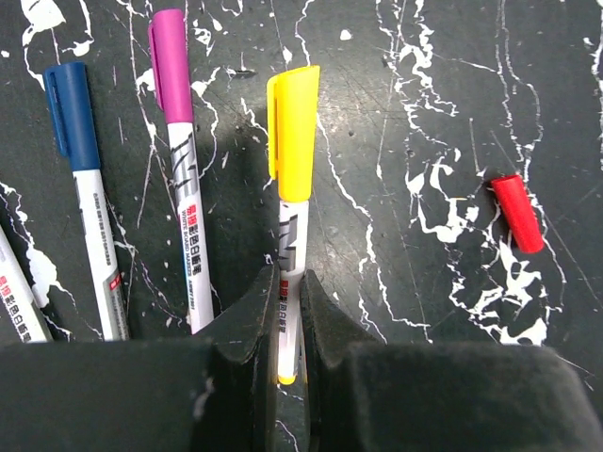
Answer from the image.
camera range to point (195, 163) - 15.3 cm
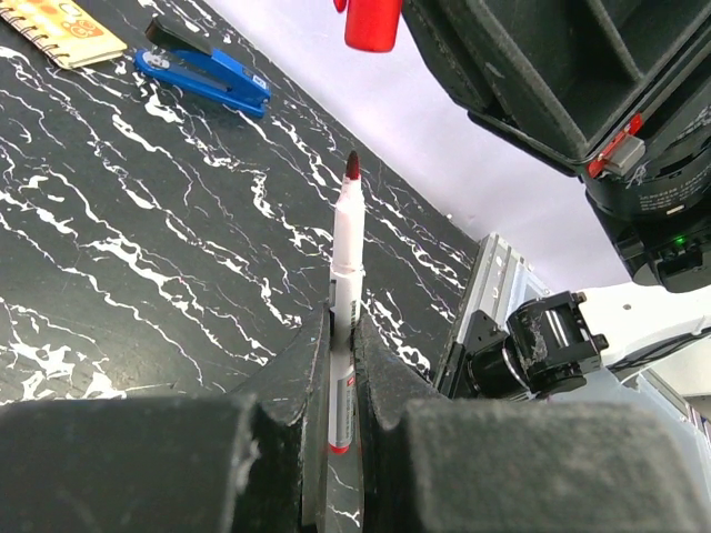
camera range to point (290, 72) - 64.9 cm
